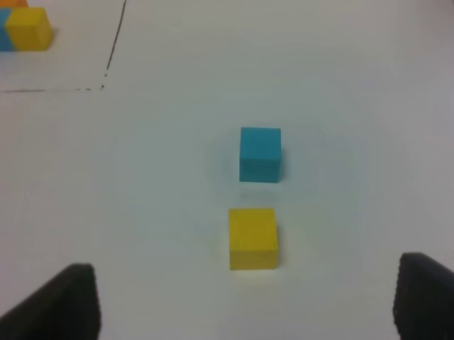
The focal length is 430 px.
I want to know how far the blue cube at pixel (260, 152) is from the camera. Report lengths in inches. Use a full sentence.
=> The distance between the lens and the blue cube at pixel (260, 152) is 16.1 in.
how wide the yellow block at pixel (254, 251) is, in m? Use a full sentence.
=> The real width of the yellow block at pixel (254, 251) is roughly 0.039 m.
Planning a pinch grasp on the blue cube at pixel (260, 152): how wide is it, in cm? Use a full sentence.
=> Side to side, the width of the blue cube at pixel (260, 152) is about 3.9 cm.
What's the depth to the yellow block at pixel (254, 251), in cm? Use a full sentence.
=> Seen from the camera, the yellow block at pixel (254, 251) lies at a depth of 35.4 cm.
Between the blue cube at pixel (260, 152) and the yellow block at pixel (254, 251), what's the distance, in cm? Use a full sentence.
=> The yellow block at pixel (254, 251) lies at a distance from the blue cube at pixel (260, 152) of about 10.2 cm.
